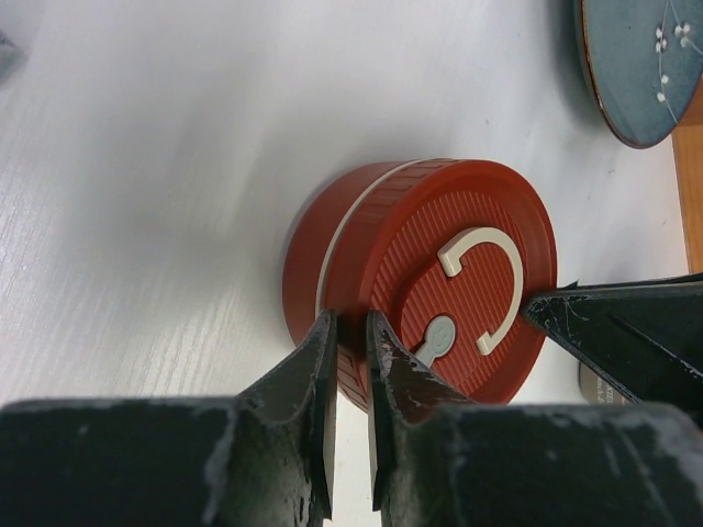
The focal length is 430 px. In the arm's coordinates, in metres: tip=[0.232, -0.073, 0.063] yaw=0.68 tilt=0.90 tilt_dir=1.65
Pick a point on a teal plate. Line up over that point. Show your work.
Teal plate: at (640, 44)
Spot straight below the gripper: (301, 296)
Offset right in the image ≈ 0.302 m
Offset up in the image ≈ 0.152 m
Image right, in the arm's axes = (cos(yaw), sin(yaw)) = (cos(0.68), sin(0.68)) = (0.778, 0.629)
Image up, in the arm's axes = (-sin(yaw), cos(yaw)) = (-0.629, 0.778)
Move = offset right · image right + offset up · image up = 0.302 · (0.778, 0.629) + 0.152 · (-0.629, 0.778) = (0.139, 0.308) m
New position = tip + move = (0.232, -0.073) + (0.139, 0.308) = (0.371, 0.235) m
Length of the move = √(0.139² + 0.308²) = 0.338 m
Lined up to begin with (within 0.02 m)? 0.338 ≥ 0.02, so no
